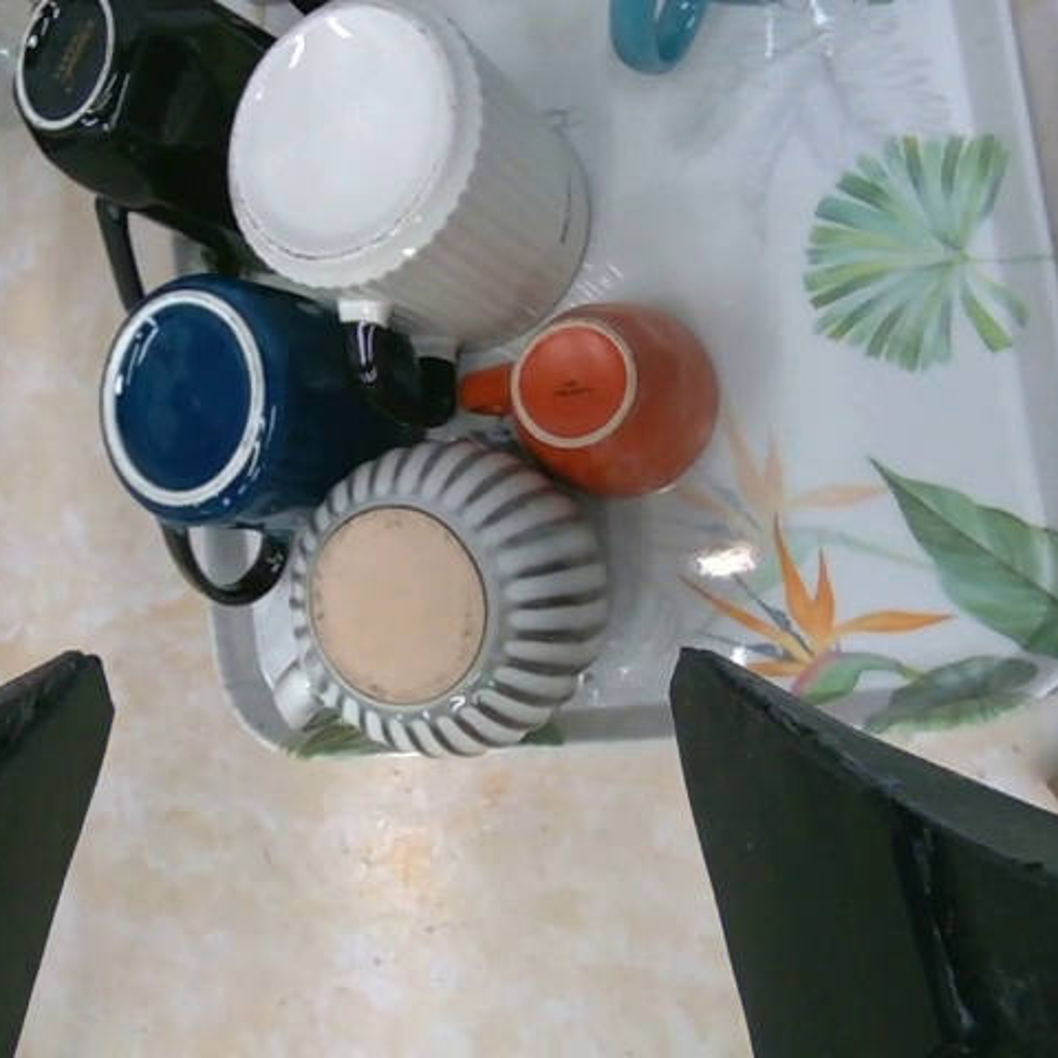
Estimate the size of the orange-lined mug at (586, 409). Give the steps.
Physical size ≈ 5.9 cm
Opposite edges: (544, 466), (660, 313)
Size in the image = √((660 - 544)² + (466 - 313)²) = 192 px
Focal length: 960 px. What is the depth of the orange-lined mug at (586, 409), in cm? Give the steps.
Distance = focal length · physical size / size in the image = 960 · 5.9 / 192 = 29.5 cm
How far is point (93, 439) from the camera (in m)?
0.454
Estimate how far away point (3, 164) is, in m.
0.489
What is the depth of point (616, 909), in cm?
33.3
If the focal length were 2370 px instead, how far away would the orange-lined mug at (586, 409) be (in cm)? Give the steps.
Distance = focal length · physical size / size in the image = 2370 · 5.9 / 192 = 72.8 cm
